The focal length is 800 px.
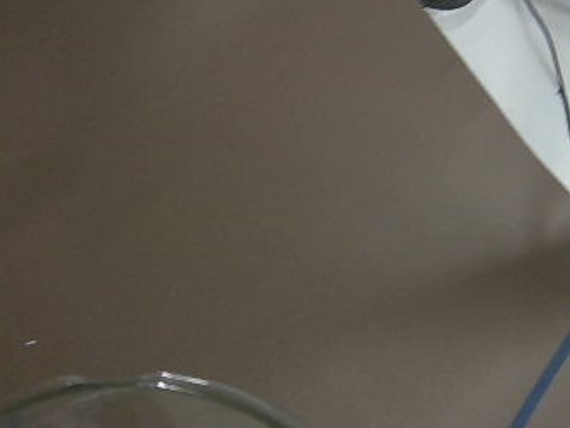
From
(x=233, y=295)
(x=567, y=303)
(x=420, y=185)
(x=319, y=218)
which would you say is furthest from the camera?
(x=567, y=303)

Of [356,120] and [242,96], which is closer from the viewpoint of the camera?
[242,96]

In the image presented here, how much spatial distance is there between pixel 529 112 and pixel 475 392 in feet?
1.07

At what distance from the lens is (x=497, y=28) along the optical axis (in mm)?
727

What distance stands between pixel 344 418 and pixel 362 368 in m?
0.03

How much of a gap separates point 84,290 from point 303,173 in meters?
0.14

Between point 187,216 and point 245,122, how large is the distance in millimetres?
68

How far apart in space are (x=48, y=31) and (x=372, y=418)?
274 mm

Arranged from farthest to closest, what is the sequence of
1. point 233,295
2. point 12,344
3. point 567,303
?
point 567,303, point 233,295, point 12,344

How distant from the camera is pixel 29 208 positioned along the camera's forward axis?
0.40m

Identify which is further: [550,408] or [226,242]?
[550,408]

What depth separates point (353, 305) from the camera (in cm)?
47.0

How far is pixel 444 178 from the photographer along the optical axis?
0.52 meters

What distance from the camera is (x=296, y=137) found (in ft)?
1.56

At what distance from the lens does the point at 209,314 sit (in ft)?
1.40

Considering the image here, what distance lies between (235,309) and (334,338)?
0.209 feet

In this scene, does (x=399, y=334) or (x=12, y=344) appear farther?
(x=399, y=334)

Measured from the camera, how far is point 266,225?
455mm

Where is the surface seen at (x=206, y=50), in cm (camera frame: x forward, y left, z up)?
(46.1, 4.4, 9.3)

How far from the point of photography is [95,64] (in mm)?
428

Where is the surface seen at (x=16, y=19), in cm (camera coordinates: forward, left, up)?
(41.4, 13.3, 9.7)

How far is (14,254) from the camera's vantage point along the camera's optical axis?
39.0cm

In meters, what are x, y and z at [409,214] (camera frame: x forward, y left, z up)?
(0.504, -0.080, -0.001)
